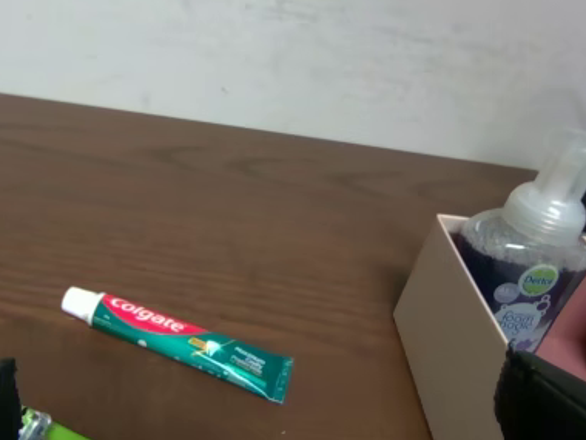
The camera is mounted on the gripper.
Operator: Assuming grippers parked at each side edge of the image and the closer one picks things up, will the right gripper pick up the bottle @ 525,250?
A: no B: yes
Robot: B
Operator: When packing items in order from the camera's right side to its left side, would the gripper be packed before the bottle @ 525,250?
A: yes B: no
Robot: B
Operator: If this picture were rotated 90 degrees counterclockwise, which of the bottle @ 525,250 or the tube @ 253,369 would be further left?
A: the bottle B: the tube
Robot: A
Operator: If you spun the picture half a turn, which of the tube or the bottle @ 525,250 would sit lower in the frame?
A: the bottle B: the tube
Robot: A
